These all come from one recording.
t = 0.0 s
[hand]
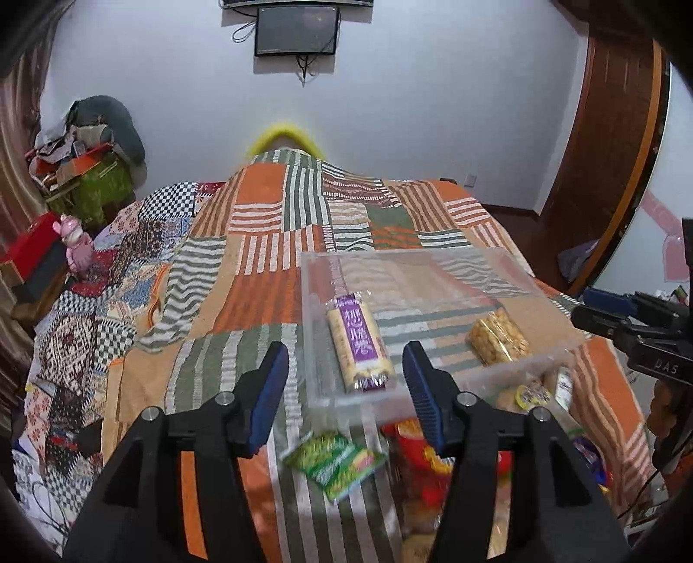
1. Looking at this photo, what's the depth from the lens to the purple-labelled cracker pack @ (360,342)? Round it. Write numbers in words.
Twenty-four centimetres
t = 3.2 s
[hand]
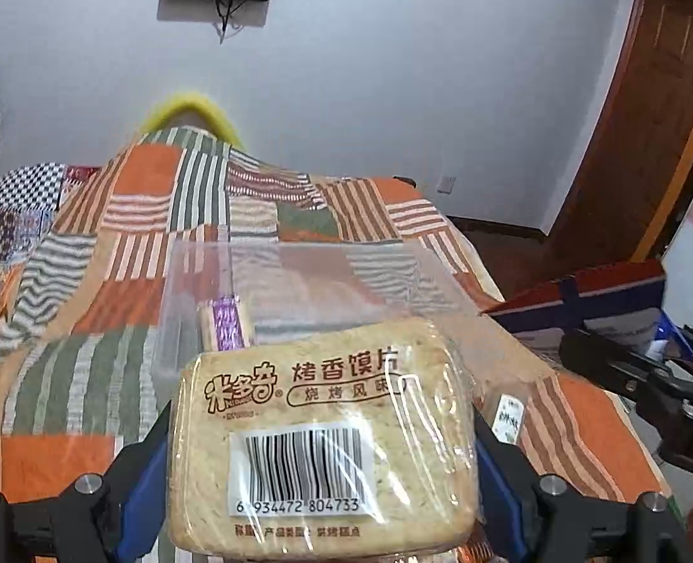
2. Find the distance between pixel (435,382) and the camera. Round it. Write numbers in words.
Eight centimetres
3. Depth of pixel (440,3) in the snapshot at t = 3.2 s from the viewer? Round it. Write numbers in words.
One hundred thirty-three centimetres
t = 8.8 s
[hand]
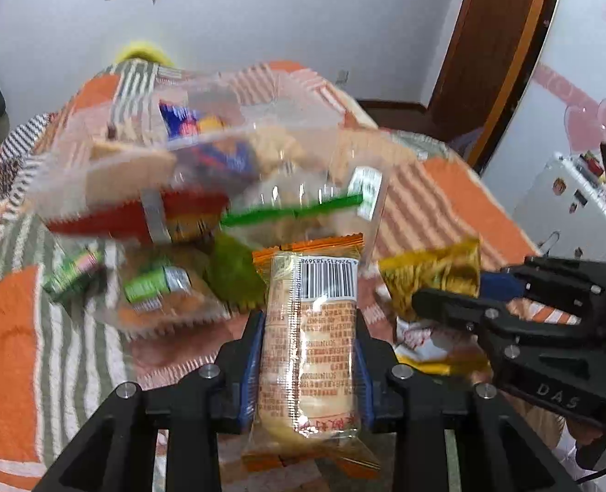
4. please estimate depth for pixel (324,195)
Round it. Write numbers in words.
Seventeen centimetres
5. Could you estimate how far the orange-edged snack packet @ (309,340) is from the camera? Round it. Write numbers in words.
Ten centimetres
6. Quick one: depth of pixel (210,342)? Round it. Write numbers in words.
Sixteen centimetres
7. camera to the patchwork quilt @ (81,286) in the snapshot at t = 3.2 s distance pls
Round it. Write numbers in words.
Forty-five centimetres
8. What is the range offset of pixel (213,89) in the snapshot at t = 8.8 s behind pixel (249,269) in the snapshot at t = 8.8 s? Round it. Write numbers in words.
Eleven centimetres
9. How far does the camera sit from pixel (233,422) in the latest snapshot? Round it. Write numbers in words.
Six centimetres
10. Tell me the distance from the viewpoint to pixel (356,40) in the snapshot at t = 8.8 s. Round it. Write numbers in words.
One hundred forty-seven centimetres
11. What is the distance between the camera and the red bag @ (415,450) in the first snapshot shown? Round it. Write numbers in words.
Fifteen centimetres
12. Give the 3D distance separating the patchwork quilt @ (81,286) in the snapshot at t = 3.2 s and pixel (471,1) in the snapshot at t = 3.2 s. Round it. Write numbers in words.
One hundred eighty centimetres
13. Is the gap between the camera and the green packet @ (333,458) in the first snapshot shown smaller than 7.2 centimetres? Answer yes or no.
No
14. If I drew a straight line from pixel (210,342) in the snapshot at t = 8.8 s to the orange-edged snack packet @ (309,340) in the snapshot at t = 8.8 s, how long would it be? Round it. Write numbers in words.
Nine centimetres
